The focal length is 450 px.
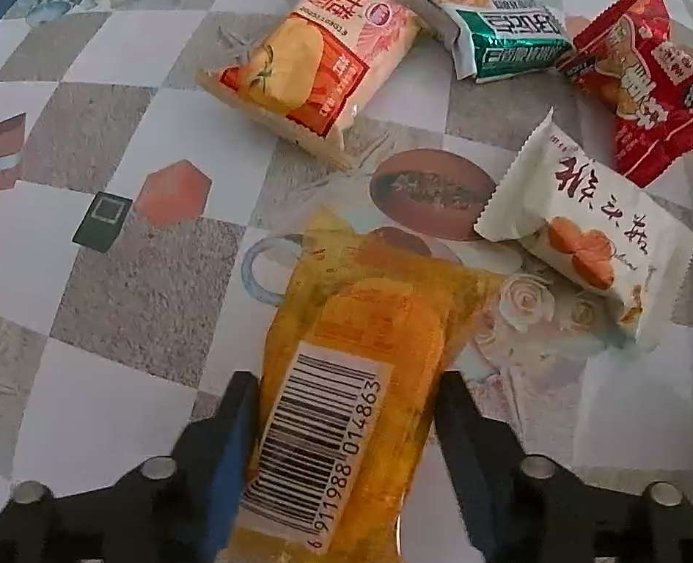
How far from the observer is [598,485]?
0.134 meters

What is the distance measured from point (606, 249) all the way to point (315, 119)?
0.115m

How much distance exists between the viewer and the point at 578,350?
151mm

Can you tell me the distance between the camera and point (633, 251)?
5.74 inches

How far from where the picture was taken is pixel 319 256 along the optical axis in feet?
0.412

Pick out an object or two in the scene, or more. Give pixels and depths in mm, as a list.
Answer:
- barcode (345, 409): 105 mm
- red pack (653, 86): 143 mm
- green-white pack (506, 38): 170 mm
- orange pack (314, 64): 151 mm
- white pack (587, 232): 145 mm

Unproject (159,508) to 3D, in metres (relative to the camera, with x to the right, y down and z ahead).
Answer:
(-0.033, 0.041, 0.068)

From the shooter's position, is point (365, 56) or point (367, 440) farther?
point (365, 56)

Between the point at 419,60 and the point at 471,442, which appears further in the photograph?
the point at 419,60

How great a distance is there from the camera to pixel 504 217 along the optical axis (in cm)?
15.7

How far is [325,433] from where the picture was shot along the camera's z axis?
10.3 cm

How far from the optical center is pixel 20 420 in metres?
0.134

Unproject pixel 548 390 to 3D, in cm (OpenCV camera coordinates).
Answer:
(7.2, 3.9, 14.6)

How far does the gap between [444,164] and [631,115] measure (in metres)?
0.087

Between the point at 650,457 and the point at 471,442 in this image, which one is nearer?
the point at 471,442

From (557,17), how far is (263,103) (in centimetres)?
19.4

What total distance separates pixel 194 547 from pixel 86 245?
0.449ft

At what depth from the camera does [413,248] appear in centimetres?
16.3
